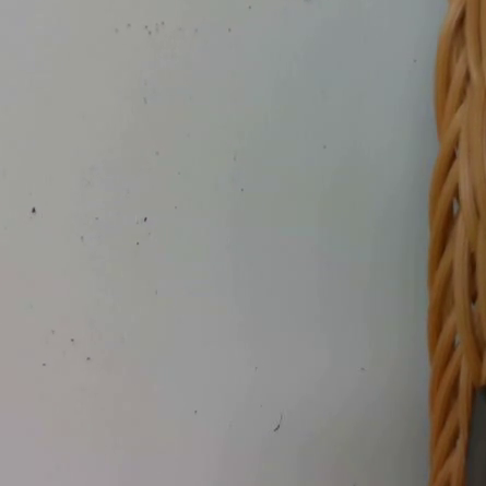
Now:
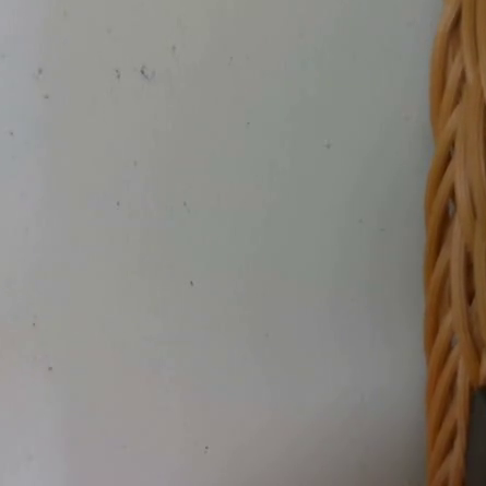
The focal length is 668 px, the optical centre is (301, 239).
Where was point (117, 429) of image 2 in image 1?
[285, 241]
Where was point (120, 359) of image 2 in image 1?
[289, 193]
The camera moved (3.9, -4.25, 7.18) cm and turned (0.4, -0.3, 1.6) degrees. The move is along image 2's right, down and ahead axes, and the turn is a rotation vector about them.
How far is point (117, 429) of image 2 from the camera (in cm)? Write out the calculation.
Match in image 1: (285, 241)
Lens distortion: small
Without the rotation = (285, 241) rotated by (-0.4, 0.3, -1.6) degrees = (289, 246)
Parallax in y = 246 - 429 = -183 px
Pixels from centre = 246 - 239 = 7 px
Depth = (focal length × move down - pixels from centre × move ahead) / parallax = (668 × (-4.25) - 7 × 7.18) / (-183) = (-2839 - 50.26) / (-183) = -2889.26 / (-183) = 15.8 cm
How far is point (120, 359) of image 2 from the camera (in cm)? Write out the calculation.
Match in image 1: (289, 193)
Lens distortion: small
Without the rotation = (289, 193) rotated by (-0.4, 0.3, -1.6) degrees = (291, 198)
Parallax in x = 291 - 120 = 171 px
Pixels from centre = 291 - 301 = -10 px
Depth = (focal length × move right - pixels from centre × move ahead) / parallax = (668 × 3.9 - (-10) × 7.18) / 171 = (2605.2 - (-71.8)) / 171 = 2677 / 171 = 15.7 cm
